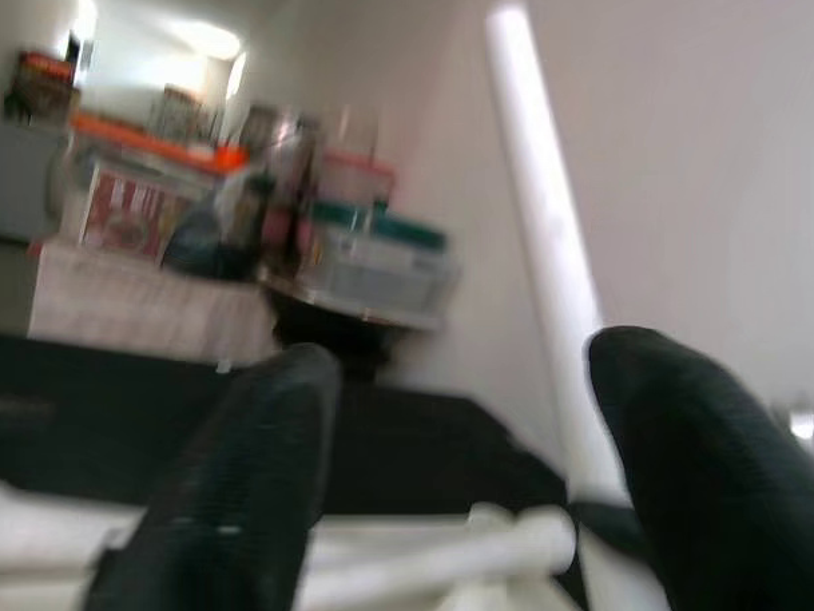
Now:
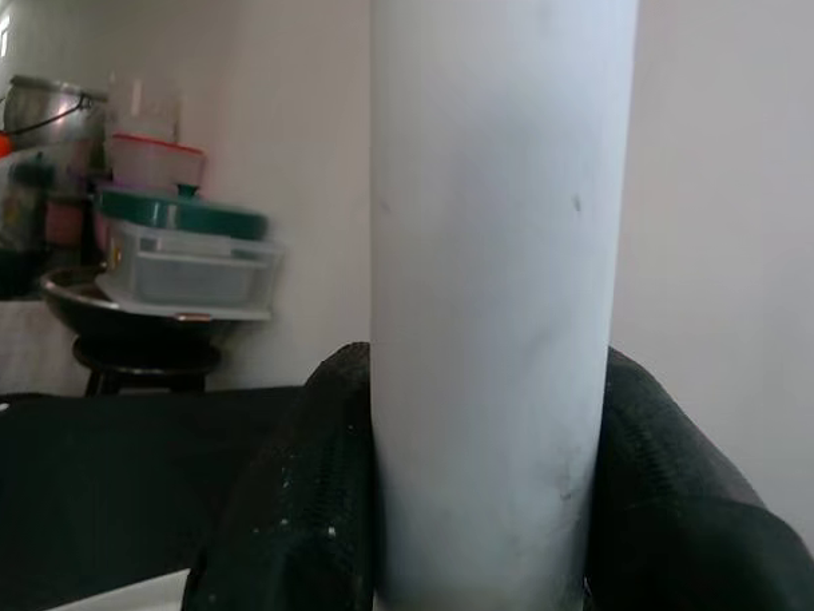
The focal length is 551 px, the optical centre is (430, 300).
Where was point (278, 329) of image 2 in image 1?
[446, 339]
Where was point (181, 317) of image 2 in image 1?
[364, 317]
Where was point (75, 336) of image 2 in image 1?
[273, 323]
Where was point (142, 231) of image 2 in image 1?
[342, 238]
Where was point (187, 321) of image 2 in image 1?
[369, 322]
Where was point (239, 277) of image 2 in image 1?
[416, 286]
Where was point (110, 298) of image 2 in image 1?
[307, 294]
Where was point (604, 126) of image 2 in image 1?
moved
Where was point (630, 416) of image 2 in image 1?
on the gripper
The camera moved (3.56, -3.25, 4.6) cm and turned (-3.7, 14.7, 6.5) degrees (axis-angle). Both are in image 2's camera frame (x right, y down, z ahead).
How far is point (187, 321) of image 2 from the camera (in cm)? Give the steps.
In image 1: (369, 322)
Lens distortion: small
Without the rotation = (369, 322) rotated by (3.7, -14.7, -6.5) degrees = (220, 302)
Shift in x = 220 - 187 = 33 px
Pixels from centre = 220 - 430 = -210 px
Depth = (focal length × move right - pixels from centre × move ahead) / shift = (551 × 3.56 - (-210) × 4.6) / 33 = (1961.56 - (-966)) / 33 = 2927.56 / 33 = 88.7 cm
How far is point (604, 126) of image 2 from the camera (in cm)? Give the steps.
In image 1: it moved, so can't triangulate
Depth ≈ 6.0 cm
